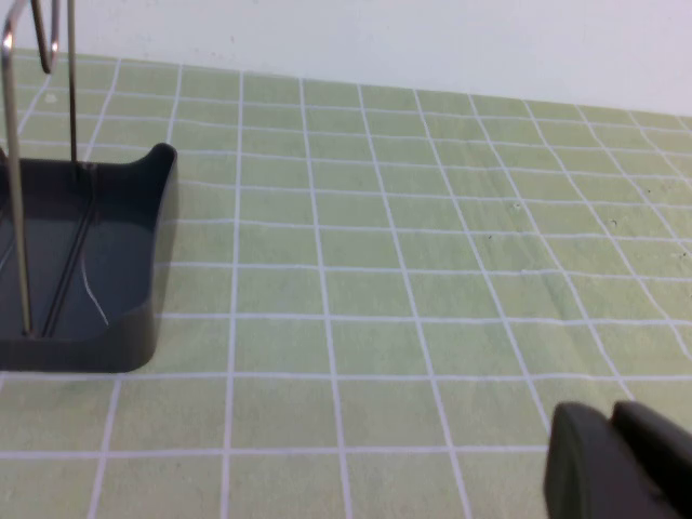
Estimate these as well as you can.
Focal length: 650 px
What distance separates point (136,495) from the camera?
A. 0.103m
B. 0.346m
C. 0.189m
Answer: B.
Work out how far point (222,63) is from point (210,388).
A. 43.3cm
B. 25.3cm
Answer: A.
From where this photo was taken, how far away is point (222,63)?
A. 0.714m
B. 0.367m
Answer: A.
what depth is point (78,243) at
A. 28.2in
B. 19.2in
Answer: B.
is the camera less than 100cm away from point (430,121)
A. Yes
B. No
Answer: A.
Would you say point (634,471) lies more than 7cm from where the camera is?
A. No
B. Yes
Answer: B.
